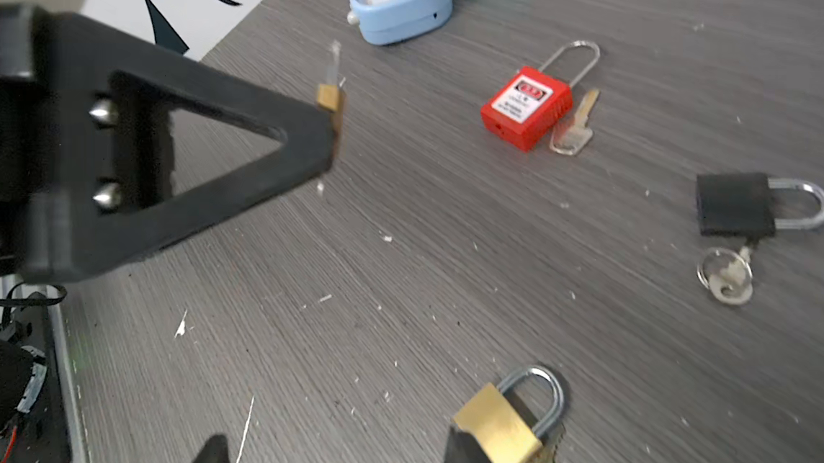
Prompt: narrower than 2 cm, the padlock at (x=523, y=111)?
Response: No

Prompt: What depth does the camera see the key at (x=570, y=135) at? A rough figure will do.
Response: 31 cm

